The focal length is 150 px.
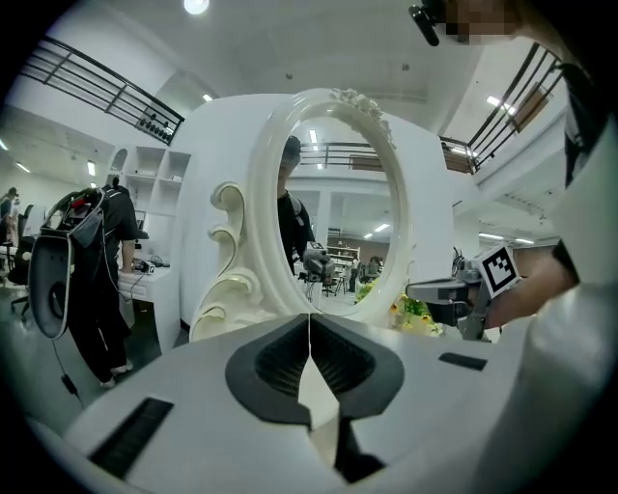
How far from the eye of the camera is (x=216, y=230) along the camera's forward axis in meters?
0.180

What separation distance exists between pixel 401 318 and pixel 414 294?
28.4cm

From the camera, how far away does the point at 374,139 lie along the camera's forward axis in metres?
0.423

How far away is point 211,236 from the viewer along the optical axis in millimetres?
180

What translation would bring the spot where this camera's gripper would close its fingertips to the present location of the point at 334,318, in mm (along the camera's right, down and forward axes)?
(11, 0, -13)

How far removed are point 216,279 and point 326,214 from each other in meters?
2.966

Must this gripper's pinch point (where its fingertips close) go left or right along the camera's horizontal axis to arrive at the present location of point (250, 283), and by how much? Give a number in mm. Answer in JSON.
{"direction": "left", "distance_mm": 92}

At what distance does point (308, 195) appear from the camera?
3057 mm

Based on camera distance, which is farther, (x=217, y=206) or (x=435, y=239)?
(x=435, y=239)

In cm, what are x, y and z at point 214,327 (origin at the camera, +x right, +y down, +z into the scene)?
(-13.8, 12.4, 17.9)

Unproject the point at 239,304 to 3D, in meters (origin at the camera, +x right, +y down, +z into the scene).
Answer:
(-0.104, 0.092, 0.204)

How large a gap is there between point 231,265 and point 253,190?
0.373 feet

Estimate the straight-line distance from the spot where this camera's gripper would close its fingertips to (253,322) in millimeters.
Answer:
146

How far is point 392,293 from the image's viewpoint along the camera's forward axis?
0.409 meters

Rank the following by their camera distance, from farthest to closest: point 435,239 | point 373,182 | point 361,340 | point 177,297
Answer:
point 373,182, point 177,297, point 435,239, point 361,340

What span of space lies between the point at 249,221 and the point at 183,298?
169.9 centimetres

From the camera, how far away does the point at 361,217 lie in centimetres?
292.0

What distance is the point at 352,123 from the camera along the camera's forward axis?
0.385 metres

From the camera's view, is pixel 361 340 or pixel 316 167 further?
pixel 316 167

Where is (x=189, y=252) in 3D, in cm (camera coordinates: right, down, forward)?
(-116.4, 7.4, 121.4)

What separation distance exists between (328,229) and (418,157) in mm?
2381

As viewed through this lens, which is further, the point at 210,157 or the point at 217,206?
the point at 210,157

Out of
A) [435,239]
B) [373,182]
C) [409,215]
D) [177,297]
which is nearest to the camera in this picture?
[409,215]

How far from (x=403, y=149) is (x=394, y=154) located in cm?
45.9

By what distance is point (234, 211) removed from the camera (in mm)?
195

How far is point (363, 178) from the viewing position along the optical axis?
2801mm

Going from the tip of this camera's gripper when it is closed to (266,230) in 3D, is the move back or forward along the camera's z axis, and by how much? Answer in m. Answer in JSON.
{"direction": "forward", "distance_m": 0.100}
